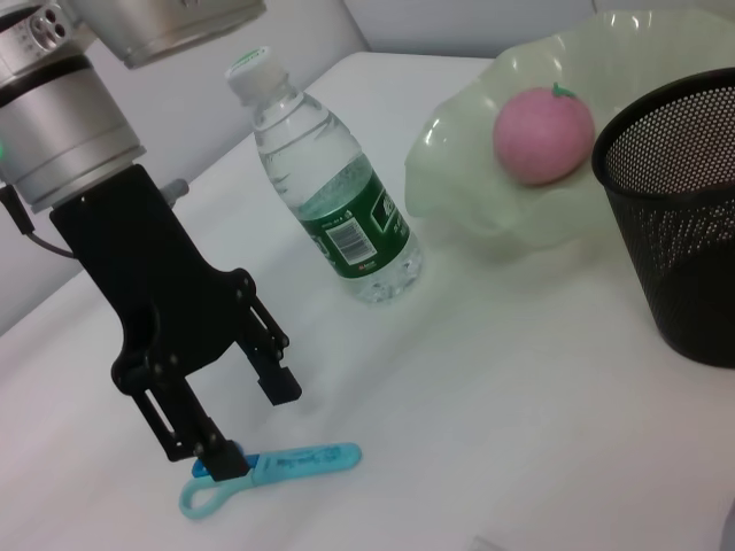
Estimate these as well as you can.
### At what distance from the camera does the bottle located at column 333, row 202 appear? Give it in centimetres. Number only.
42.5

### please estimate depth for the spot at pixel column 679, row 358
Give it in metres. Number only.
0.330

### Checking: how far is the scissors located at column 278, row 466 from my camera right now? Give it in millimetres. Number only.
398

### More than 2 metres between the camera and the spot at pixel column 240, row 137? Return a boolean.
false

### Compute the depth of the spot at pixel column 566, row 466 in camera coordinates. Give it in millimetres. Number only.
317

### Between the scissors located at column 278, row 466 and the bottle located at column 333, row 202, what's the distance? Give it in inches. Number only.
6.3

